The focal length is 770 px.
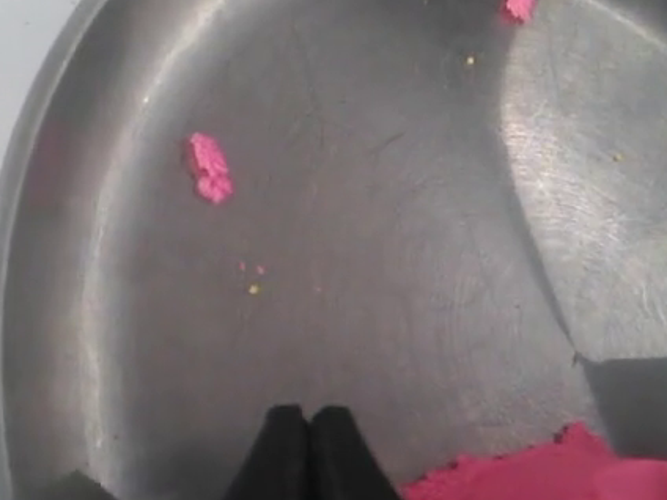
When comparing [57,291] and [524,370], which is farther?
[524,370]

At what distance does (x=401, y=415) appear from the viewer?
0.159m

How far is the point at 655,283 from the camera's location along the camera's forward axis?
0.204 metres

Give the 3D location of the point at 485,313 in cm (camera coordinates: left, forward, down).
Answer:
(-3.4, 17.7, 1.4)

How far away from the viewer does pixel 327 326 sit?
158 millimetres

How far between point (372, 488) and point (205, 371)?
0.060 metres

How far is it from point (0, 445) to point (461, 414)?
3.60 inches

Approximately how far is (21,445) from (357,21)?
0.123 meters

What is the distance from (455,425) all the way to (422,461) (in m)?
0.012

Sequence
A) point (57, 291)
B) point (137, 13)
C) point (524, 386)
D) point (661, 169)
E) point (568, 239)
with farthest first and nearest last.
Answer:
point (661, 169), point (568, 239), point (524, 386), point (137, 13), point (57, 291)

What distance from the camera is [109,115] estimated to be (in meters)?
0.146

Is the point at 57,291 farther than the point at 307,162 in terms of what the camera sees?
No

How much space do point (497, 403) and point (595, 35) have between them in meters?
0.117

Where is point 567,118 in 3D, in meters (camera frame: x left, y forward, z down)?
(-0.062, 0.211, -0.035)

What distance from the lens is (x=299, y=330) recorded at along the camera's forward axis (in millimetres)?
155

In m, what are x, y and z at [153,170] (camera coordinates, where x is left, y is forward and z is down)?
(0.035, 0.150, -0.016)

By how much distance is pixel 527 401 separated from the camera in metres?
0.173

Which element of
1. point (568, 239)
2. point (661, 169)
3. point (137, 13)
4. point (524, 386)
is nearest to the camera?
point (137, 13)

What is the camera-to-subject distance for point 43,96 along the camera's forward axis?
0.451 feet

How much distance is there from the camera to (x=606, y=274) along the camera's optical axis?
198 mm

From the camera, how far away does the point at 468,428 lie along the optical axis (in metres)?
0.164

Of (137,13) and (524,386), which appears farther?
(524,386)
